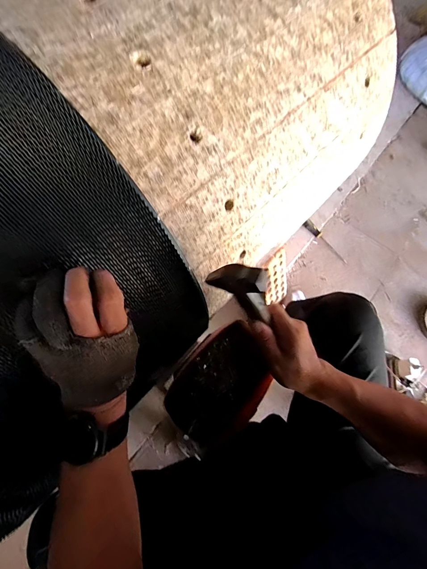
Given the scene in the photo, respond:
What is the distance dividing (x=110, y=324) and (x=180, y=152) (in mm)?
215

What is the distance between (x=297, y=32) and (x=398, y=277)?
95.9 centimetres

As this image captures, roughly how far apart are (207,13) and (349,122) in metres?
0.31

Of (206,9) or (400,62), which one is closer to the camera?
(206,9)

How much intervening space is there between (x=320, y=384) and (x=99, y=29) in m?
0.49

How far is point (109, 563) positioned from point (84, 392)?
0.15 metres

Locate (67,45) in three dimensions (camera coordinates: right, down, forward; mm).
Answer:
(-147, -241, 291)

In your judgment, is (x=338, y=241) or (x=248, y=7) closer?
(x=248, y=7)

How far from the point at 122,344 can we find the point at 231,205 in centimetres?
24.0

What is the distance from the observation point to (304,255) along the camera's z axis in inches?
42.99

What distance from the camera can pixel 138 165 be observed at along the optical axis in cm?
31.4

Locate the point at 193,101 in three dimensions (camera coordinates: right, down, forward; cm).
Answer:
(-2.3, -21.5, 33.9)

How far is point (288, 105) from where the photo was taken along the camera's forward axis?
41.5 cm

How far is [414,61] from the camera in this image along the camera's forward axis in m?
1.38

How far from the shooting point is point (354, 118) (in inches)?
20.78

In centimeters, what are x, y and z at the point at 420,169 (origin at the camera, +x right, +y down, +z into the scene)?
(91.5, -50.7, 128.0)

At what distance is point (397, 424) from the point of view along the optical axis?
382mm

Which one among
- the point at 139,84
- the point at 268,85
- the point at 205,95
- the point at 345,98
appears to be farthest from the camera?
the point at 345,98

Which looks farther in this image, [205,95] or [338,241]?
[338,241]

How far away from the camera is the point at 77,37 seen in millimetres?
296

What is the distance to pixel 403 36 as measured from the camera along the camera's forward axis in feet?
5.67

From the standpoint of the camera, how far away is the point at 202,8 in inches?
13.69

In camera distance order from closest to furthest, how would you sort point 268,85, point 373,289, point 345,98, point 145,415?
point 268,85, point 345,98, point 145,415, point 373,289
